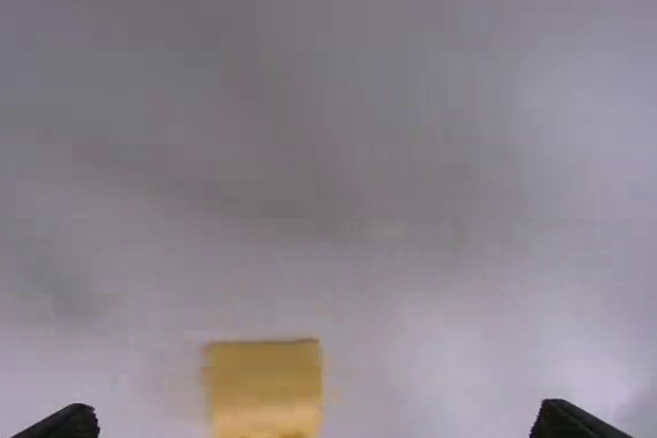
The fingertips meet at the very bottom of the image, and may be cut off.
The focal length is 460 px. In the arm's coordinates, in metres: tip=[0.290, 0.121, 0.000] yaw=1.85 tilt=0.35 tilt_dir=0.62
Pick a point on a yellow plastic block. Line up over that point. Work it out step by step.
Yellow plastic block: pixel (263, 383)
Going straight down, the gripper lands at: (299, 283)
Error right in the picture ≈ -0.014 m
Error up in the picture ≈ -0.029 m
Picture right, in the arm's axes = (cos(yaw), sin(yaw)) = (cos(1.85), sin(1.85)) = (-0.276, 0.961)
Picture up, in the arm's axes = (-sin(yaw), cos(yaw)) = (-0.961, -0.276)
Move = error right * picture right + error up * picture up = -0.014 * (-0.276, 0.961) + (-0.029) * (-0.961, -0.276) = (0.032, -0.005) m
Goal = tip + move = (0.290, 0.121) + (0.032, -0.005) = (0.322, 0.116) m
Length of the move = sqrt(0.032^2 + (-0.005)^2) = 0.032 m
Already lined up (within 0.02 m)? 0.032 >= 0.02, so no
